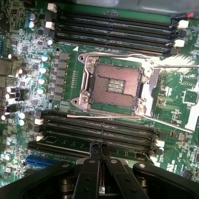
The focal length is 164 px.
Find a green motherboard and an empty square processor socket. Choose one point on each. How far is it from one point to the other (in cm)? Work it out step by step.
Green motherboard: pixel (187, 93), depth ≈ 19.6 cm
Empty square processor socket: pixel (114, 84), depth ≈ 20.2 cm
Gap in the image plane ≈ 8.9 cm
Depth gap = 20.2 - 19.6 = 0.6 cm
Straight-line distance = √(gap in the image plane² + depth gap²) = √(8.9² + 0.6²) = 8.9 cm
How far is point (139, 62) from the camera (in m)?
0.197
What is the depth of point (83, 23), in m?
0.198
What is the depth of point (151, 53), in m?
0.193
